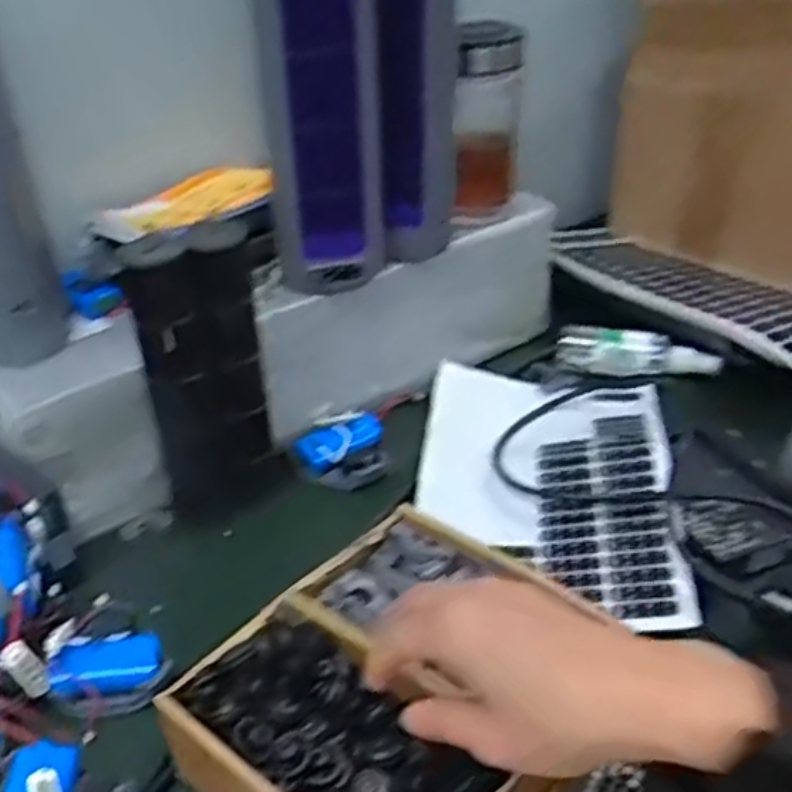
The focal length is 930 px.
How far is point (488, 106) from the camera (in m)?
0.76
